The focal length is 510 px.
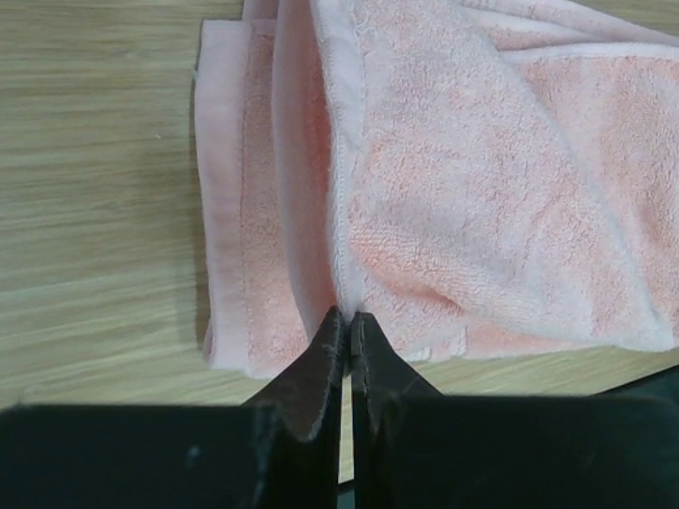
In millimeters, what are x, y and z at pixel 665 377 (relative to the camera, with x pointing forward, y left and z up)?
(369, -244, -93)

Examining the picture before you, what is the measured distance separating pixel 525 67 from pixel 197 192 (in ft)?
0.536

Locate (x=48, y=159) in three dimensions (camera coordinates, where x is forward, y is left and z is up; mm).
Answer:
(188, 104, 34)

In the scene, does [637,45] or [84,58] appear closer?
[84,58]

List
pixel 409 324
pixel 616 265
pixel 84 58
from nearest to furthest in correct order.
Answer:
1. pixel 84 58
2. pixel 409 324
3. pixel 616 265

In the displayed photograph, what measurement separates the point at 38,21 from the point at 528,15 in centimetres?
20.6

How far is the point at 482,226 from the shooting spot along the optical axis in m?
0.229

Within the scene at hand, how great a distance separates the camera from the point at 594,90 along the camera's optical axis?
26.4 cm

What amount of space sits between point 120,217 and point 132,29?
69 millimetres

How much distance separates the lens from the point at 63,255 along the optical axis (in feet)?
0.649

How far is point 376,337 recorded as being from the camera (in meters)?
0.118

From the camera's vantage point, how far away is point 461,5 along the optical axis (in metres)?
0.226

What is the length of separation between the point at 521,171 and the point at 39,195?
0.199 metres

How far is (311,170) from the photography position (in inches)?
7.38

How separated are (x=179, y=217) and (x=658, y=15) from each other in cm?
27.8

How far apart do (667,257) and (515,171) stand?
14.1 centimetres

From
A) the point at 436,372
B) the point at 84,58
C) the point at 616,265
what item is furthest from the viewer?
the point at 436,372

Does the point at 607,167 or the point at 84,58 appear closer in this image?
the point at 84,58

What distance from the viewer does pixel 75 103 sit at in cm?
18.6

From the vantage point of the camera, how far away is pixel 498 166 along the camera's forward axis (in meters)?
0.230

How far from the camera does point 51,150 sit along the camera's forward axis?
187 mm

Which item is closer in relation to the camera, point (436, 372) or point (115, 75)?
point (115, 75)

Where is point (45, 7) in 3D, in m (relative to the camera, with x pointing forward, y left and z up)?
(0.176, 0.099, 0.083)
